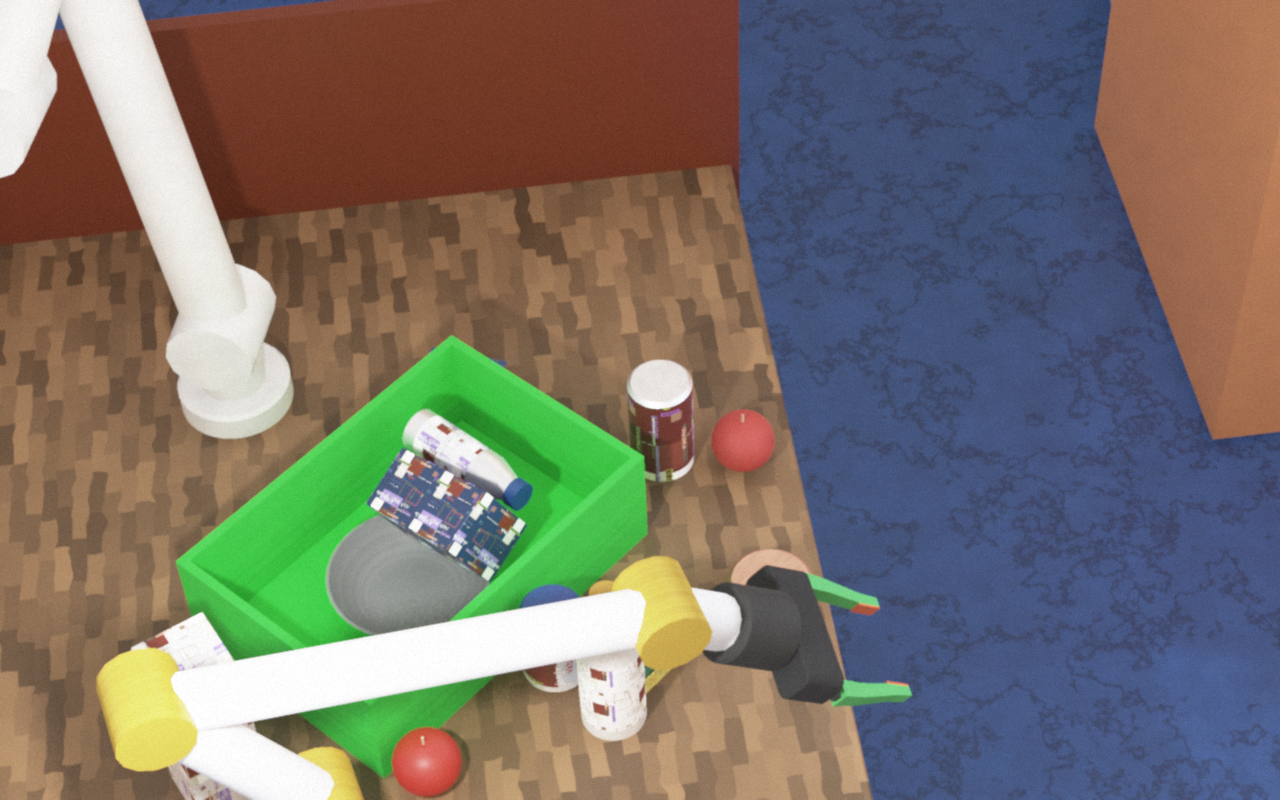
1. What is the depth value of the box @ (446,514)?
2.34 m
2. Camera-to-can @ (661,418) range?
2.44 m
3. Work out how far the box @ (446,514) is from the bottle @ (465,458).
0.08 m
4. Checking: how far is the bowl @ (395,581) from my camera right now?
2.44 m
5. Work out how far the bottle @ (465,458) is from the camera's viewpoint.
2.39 m
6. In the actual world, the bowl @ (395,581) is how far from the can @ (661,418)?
0.31 m
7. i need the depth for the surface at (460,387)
2.54 m
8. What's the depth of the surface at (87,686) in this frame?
2.37 m
